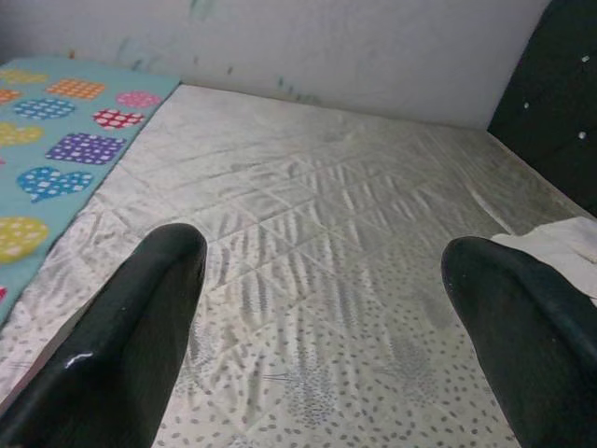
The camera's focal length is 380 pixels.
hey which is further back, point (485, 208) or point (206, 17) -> Point (206, 17)
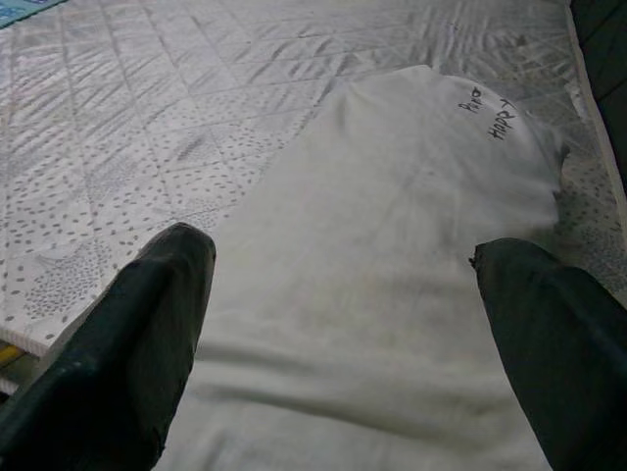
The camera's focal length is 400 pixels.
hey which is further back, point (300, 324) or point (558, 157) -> Point (558, 157)
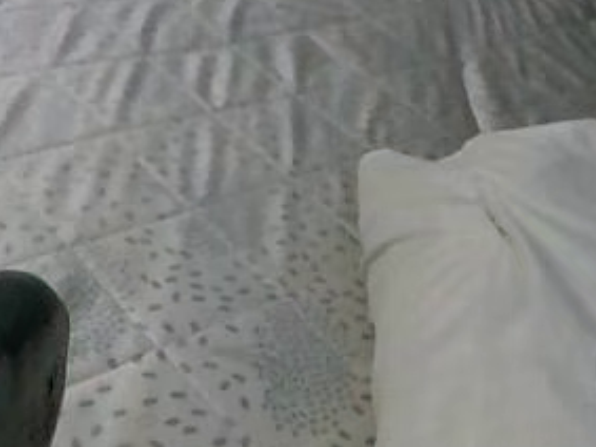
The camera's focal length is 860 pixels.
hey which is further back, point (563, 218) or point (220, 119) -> Point (220, 119)
